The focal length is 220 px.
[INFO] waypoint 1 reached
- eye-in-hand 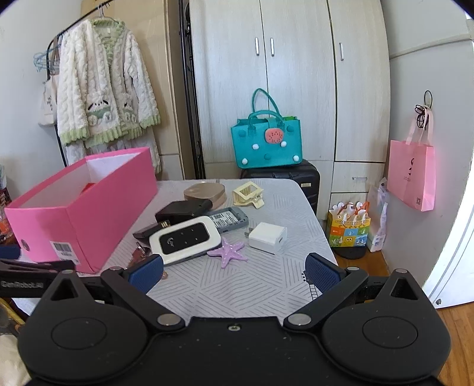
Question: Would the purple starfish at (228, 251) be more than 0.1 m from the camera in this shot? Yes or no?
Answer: Yes.

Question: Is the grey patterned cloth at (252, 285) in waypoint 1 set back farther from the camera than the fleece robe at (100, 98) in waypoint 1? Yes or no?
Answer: No.

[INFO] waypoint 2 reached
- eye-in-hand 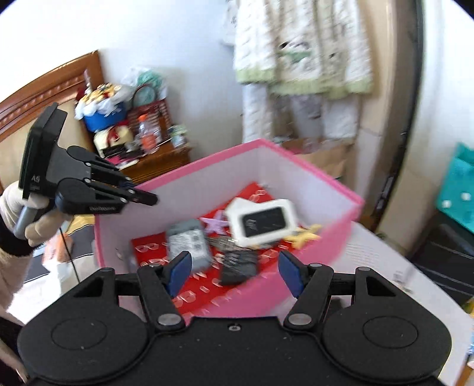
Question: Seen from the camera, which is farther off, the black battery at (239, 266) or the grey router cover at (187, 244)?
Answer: The grey router cover.

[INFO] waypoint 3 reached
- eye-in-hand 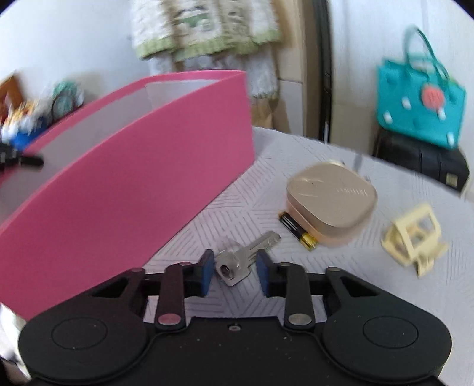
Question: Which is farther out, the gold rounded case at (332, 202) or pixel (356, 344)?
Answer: The gold rounded case at (332, 202).

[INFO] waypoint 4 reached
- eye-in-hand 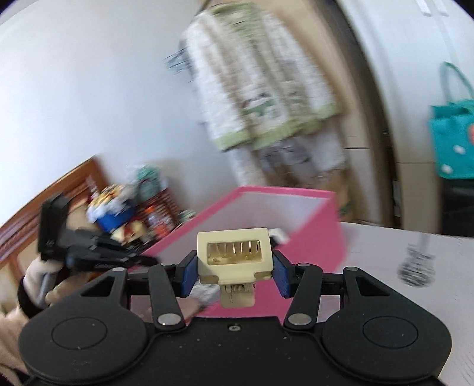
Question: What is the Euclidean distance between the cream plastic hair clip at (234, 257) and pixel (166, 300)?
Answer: Approx. 0.06 m.

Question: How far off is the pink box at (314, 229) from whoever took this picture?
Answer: Approx. 0.23 m.

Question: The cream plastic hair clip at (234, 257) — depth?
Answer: Approx. 0.13 m.

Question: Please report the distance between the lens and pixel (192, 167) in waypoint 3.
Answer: Approx. 0.18 m.

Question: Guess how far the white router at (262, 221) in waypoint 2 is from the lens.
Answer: Approx. 0.32 m.

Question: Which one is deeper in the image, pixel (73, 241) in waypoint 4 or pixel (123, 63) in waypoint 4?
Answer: Pixel (123, 63) in waypoint 4.

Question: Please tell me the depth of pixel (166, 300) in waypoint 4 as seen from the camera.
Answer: Approx. 0.07 m.

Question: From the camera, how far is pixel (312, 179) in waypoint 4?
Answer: Approx. 1.05 m.

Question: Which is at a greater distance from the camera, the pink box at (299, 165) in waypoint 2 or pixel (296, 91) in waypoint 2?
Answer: Pixel (296, 91) in waypoint 2.

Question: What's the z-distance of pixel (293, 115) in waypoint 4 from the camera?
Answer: Approx. 0.78 m.

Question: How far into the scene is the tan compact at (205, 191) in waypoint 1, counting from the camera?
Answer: Approx. 0.42 m.

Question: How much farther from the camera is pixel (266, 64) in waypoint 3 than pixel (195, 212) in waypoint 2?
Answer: 0.47 m.

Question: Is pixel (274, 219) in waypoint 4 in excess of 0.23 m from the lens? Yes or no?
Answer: Yes.

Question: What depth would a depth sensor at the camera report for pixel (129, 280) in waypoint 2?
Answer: Approx. 0.08 m.

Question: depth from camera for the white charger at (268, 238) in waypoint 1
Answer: Approx. 0.29 m.

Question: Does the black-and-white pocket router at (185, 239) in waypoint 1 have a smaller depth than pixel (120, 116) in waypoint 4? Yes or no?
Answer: Yes.

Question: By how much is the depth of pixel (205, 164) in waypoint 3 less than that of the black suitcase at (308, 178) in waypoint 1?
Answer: 0.73 m.

